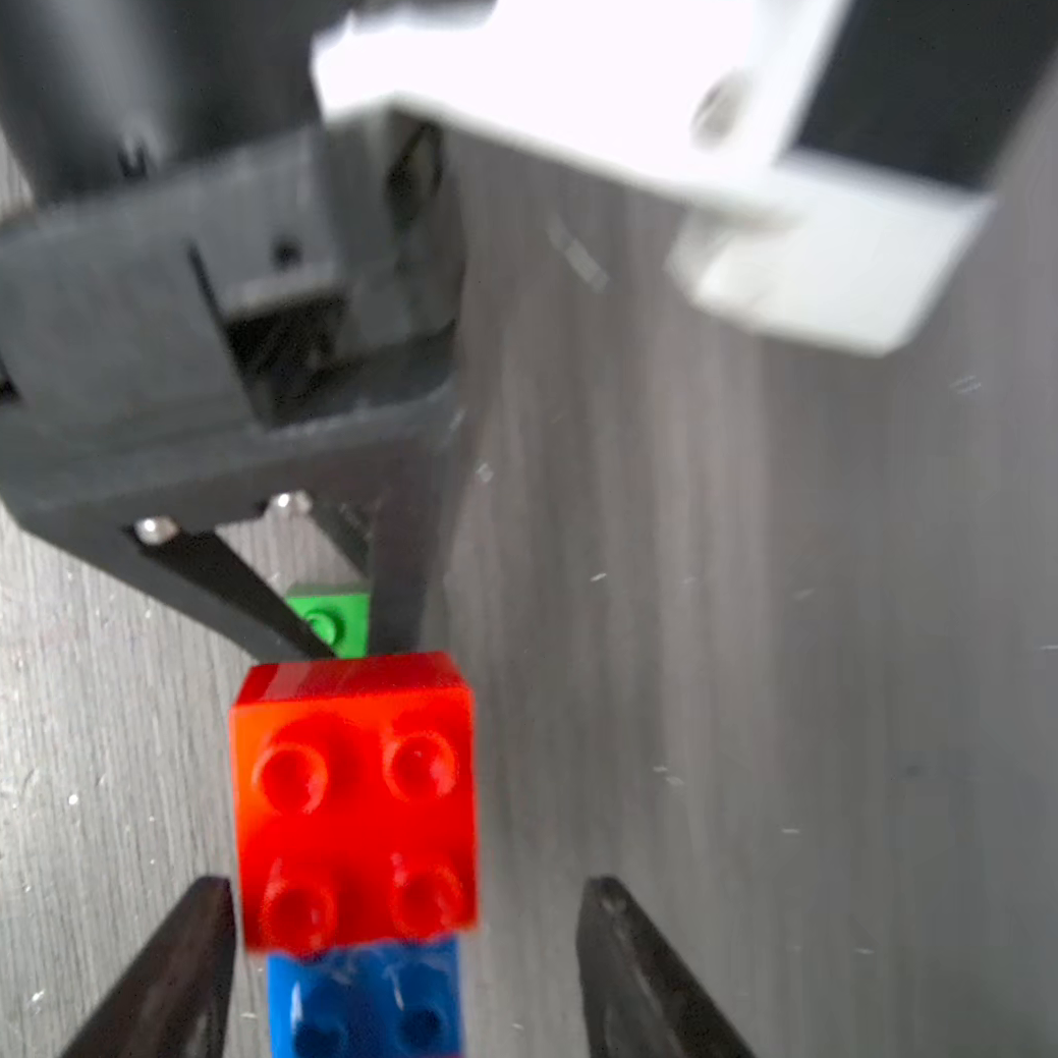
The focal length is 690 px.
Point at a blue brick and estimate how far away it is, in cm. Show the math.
Location: (360, 1004)
Edges: (269, 1019), (458, 997)
Size in pixels = √((458 − 269)² + (1019 − 997)²) = 190 px
Real size ≈ 2.9 cm
Distance from the camera = focal length × real size ÷ size in pixels = 690 × 2.9 ÷ 190 = 10.5 cm
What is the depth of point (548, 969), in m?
0.196
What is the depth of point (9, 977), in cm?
18.0
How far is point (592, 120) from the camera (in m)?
0.084
